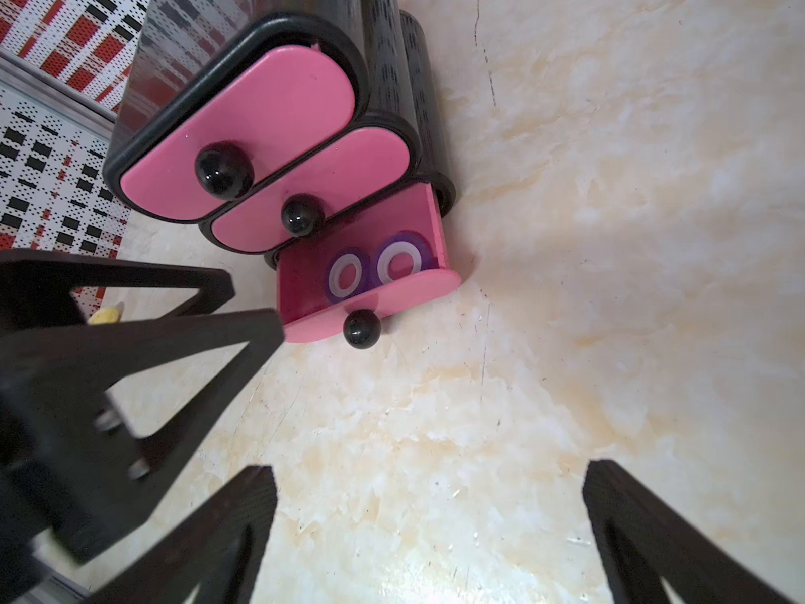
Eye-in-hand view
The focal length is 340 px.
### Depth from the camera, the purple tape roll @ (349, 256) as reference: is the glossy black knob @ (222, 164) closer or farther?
closer

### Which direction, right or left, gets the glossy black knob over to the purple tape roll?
right

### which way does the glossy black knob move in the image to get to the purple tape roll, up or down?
down

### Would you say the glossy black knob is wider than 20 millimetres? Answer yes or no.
yes

